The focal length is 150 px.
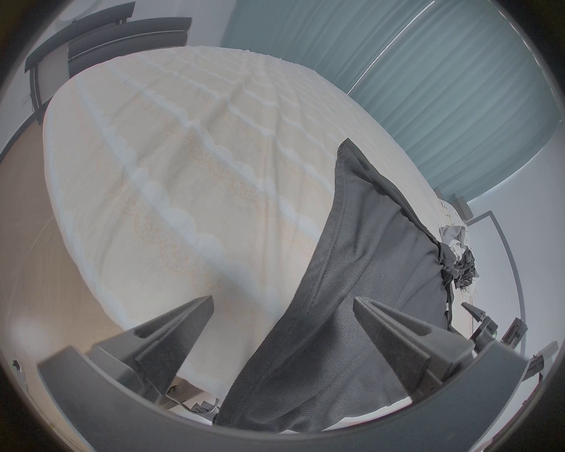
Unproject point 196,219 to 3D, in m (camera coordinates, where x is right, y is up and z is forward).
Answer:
(-0.062, 0.004, 0.102)

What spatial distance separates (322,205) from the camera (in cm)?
16.5

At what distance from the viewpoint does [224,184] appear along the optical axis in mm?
124

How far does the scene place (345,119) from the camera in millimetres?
389

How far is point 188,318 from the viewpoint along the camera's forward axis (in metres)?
0.062

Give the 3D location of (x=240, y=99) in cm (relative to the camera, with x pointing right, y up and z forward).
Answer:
(-6.3, 19.1, 18.5)

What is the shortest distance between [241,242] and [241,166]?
7.5 centimetres

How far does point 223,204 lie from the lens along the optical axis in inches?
4.58

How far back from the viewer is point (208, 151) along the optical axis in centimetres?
12.9

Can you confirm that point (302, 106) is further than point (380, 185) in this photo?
Yes

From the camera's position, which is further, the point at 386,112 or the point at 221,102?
the point at 386,112

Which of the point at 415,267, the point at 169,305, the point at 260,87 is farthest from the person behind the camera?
the point at 260,87

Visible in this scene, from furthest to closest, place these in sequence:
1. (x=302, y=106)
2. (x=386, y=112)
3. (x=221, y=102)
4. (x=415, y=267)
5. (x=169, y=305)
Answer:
(x=386, y=112)
(x=302, y=106)
(x=415, y=267)
(x=221, y=102)
(x=169, y=305)

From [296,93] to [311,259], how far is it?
0.402 m

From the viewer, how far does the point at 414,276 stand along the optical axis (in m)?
0.193

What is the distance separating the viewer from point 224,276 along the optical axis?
96mm

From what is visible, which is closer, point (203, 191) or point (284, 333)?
point (284, 333)

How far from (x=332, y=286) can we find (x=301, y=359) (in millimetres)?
60

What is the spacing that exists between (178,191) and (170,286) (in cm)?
6.9

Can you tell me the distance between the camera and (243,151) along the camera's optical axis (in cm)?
14.9

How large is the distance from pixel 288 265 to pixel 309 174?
11.5cm

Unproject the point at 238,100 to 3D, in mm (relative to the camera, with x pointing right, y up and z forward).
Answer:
(-65, 186, 183)

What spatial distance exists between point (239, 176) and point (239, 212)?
0.121 feet
